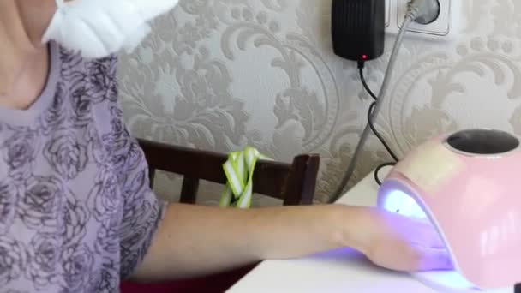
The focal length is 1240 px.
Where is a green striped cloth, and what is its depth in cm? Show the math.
Position in the image: (240, 178)
Edges: (233, 206), (248, 146)
Size in the image = sqrt((248 - 233)**2 + (206 - 146)**2) = 62 px
Physical size ~ 9.1 cm
Depth = focal length * physical size / size in the image = 1240 * 9.1 / 62 = 182.0 cm
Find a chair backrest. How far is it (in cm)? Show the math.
Position in the image: (212, 170)
Edges: (146, 159), (314, 183)
Size in the image = sqrt((314 - 146)**2 + (183 - 159)**2) = 170 px
Physical size ~ 25.0 cm
Depth = focal length * physical size / size in the image = 1240 * 25.0 / 170 = 182.4 cm
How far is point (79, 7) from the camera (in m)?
1.530
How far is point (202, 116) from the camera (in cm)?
213.7
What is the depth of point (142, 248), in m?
1.764
